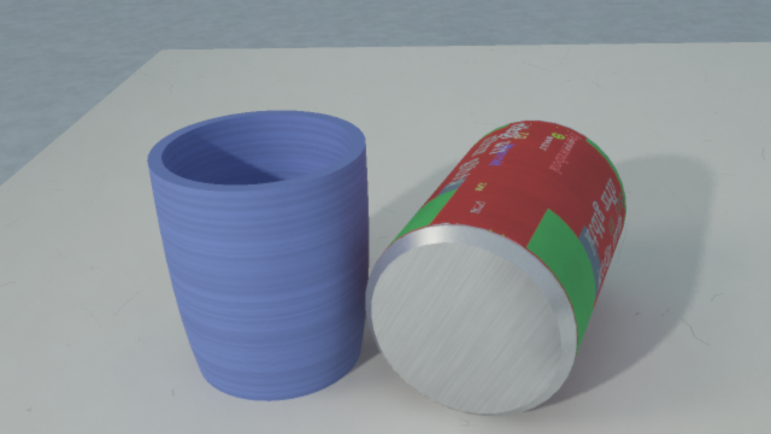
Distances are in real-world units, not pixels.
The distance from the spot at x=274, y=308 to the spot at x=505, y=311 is 7.8 cm.
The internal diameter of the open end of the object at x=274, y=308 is 6.7 cm.
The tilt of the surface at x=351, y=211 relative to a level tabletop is 89 degrees.
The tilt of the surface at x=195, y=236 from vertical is 1 degree.
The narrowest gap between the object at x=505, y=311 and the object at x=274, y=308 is 0.7 cm.
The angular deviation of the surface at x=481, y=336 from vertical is 0 degrees.
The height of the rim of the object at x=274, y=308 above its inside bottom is 8.4 cm.
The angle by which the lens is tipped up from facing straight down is 64 degrees.
